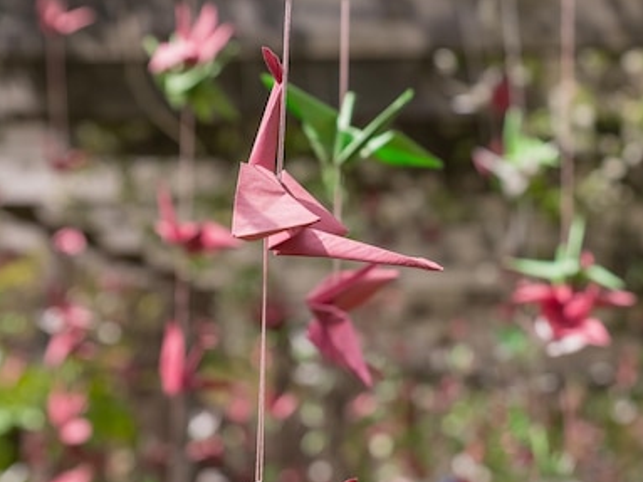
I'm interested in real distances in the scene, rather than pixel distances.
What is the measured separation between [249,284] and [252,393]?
712 mm

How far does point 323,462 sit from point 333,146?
6.35 metres

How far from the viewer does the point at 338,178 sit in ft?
2.85

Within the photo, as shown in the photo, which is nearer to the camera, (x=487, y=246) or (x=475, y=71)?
(x=475, y=71)

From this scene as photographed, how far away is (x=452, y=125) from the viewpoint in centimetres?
405

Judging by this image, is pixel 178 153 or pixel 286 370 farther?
pixel 286 370

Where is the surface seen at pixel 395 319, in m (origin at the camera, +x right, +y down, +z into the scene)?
(0.51, 0.54, 8.73)

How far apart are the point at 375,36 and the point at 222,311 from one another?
433 cm

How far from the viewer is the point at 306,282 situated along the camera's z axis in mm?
7656

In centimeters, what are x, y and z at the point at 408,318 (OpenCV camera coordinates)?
(61, 54, 886)

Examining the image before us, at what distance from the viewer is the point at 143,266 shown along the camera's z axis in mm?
6366

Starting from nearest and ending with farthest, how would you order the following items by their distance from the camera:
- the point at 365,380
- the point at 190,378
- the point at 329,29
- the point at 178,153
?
the point at 365,380 < the point at 190,378 < the point at 329,29 < the point at 178,153

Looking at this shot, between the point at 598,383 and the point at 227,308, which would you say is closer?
the point at 227,308

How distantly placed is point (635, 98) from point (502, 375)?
426 cm

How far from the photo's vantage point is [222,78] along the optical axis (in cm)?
343

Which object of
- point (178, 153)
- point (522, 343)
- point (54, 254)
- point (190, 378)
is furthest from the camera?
point (54, 254)

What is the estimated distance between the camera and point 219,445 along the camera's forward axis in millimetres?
3271

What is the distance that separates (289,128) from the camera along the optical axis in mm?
4115

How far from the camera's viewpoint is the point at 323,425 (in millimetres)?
7870

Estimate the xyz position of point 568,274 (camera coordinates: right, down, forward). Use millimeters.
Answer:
(240, 33, 1234)

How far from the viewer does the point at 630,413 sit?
8.37 m

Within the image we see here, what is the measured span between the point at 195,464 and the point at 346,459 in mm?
4781

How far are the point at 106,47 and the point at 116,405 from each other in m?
2.04
